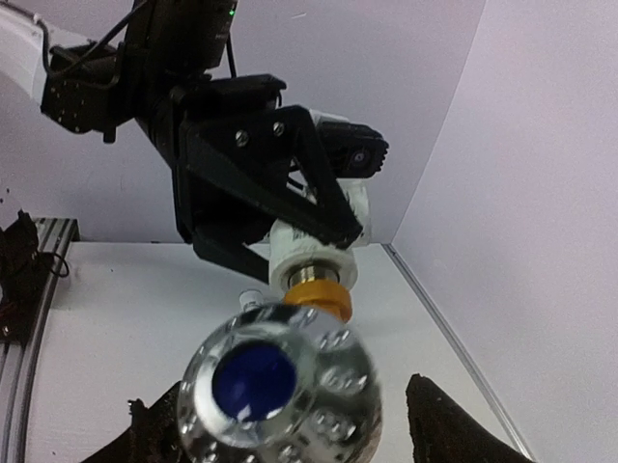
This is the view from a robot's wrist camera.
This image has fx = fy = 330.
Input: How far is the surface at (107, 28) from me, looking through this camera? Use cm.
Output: I'd say 38.9 cm.
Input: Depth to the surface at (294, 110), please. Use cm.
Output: I'd say 16.2 cm.
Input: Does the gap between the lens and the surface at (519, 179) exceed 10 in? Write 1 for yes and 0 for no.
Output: 1
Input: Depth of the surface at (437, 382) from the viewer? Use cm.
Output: The depth is 49.6 cm.
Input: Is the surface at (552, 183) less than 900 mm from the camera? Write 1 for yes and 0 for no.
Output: 1
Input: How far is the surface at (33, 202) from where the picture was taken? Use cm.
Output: The camera is 50.8 cm from the surface at (33, 202).
